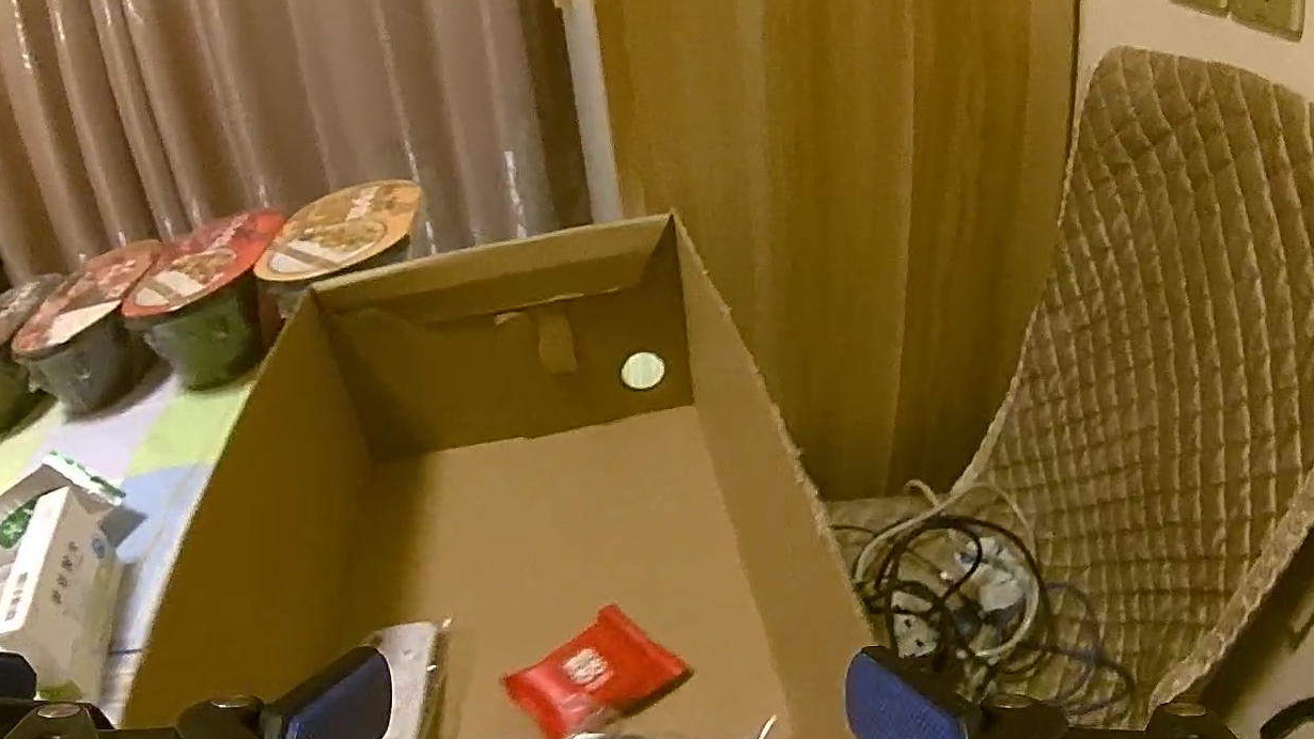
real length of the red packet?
6.1 centimeters
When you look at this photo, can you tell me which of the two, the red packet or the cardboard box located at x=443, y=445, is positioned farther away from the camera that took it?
the cardboard box
